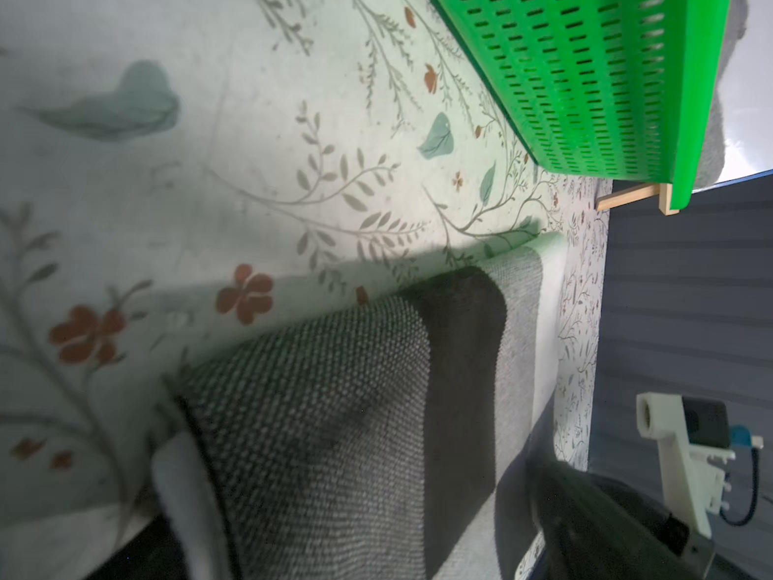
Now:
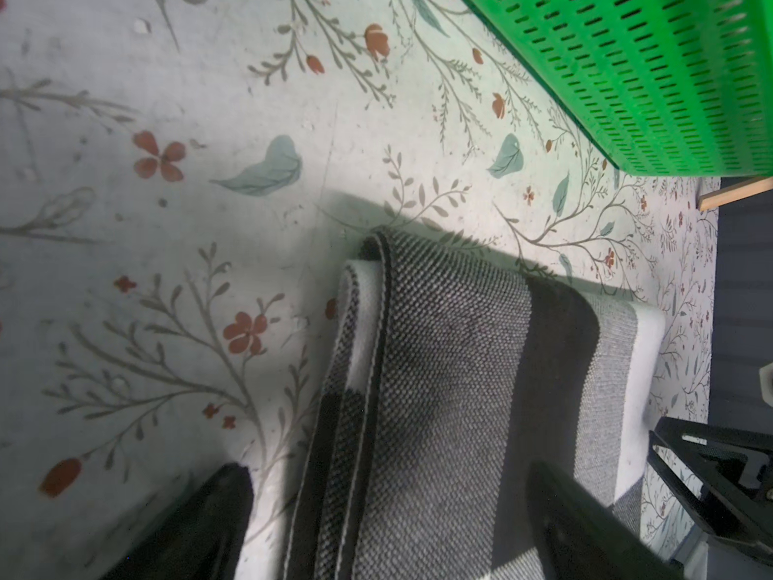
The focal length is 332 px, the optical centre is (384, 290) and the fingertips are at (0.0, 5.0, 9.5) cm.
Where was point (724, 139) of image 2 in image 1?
[629, 143]
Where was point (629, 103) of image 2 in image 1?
[553, 96]
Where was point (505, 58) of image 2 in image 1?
[439, 28]
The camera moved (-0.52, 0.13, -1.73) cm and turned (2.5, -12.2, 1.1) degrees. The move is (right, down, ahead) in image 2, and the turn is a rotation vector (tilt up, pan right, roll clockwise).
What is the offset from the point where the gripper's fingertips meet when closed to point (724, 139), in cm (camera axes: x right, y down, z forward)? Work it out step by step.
Match in image 1: (629, 143)
Lens distortion: small
Without the rotation = (629, 143) rotated by (-2.5, 12.2, -1.1) degrees = (750, 125)
Shift in x = 750 − 724 = 26 px
Pixels from centre = 750 − 384 = 366 px
Depth = (focal length × move right − pixels from centre × move ahead) ÷ shift = (332 × (-0.52) − 366 × (-1.73)) ÷ 26 = (-172.64 − (-633.18)) ÷ 26 = 460.54 ÷ 26 = 17.7 cm
Right of the camera ≈ 18.2 cm
Down from the camera ≈ -7.6 cm
Offset = (right, down, depth) − fingertips = (18.2, -7.6, 17.7) − (0.0, 5.0, 9.5) = (18.2, -12.6, 8.2) cm
Would the fingertips close on that exact spot? no
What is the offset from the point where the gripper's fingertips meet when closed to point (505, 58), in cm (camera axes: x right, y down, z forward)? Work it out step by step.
Match in image 1: (439, 28)
Lens distortion: small
Without the rotation = (439, 28) rotated by (-2.5, 12.2, -1.1) degrees = (507, 35)
Shift in y = 35 − 58 = -23 px
Pixels from centre = 35 − 290 = -255 px
Depth = (focal length × move down − pixels from centre × move ahead) ÷ shift = (332 × 0.13 − (-255) × (-1.73)) ÷ (-23) = (43.16 − 441.15) ÷ (-23) = -397.99 ÷ (-23) = 17.3 cm
Right of the camera ≈ 6.3 cm
Down from the camera ≈ -11.3 cm
Offset = (right, down, depth) − fingertips = (6.3, -11.3, 17.3) − (0.0, 5.0, 9.5) = (6.3, -16.3, 7.8) cm
Would the fingertips close on that exact spot? no
